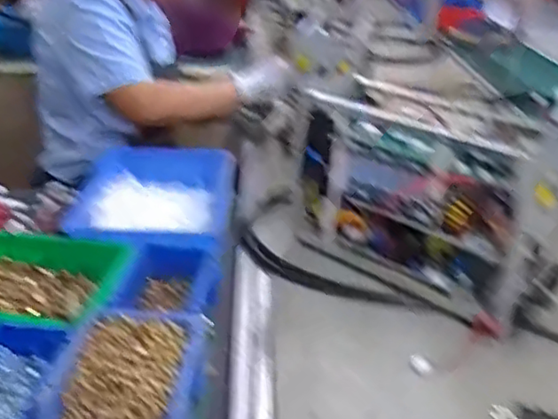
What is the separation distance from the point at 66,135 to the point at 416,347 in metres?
0.936

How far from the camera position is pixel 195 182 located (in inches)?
40.02

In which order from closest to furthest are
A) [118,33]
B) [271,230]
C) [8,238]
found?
1. [8,238]
2. [271,230]
3. [118,33]

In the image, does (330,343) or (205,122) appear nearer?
(330,343)

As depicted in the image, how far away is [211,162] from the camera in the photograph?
1.014m

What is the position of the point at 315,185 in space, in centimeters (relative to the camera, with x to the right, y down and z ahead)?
(5.4, -3.6, 96.0)

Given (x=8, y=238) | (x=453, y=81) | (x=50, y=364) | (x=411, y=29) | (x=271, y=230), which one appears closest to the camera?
(x=50, y=364)

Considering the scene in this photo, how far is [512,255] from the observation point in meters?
0.757

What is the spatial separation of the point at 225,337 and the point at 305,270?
0.184m

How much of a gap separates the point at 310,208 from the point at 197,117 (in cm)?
47.6

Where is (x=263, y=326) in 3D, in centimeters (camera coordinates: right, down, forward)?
(-2.1, 15.1, 83.0)

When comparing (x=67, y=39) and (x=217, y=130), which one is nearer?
(x=67, y=39)

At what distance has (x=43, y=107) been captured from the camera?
53.97 inches

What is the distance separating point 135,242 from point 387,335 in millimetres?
341

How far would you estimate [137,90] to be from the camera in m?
1.204

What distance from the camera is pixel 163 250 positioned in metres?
0.802

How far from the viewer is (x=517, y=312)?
0.788 m

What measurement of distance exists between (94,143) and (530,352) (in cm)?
99.5

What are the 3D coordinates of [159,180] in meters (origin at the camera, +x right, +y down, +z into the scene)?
(-0.194, -0.047, 1.034)

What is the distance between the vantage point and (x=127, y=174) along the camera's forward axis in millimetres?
1041

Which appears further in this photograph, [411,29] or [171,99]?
[411,29]

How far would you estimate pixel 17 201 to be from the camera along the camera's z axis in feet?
3.349

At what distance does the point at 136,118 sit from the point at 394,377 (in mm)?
804
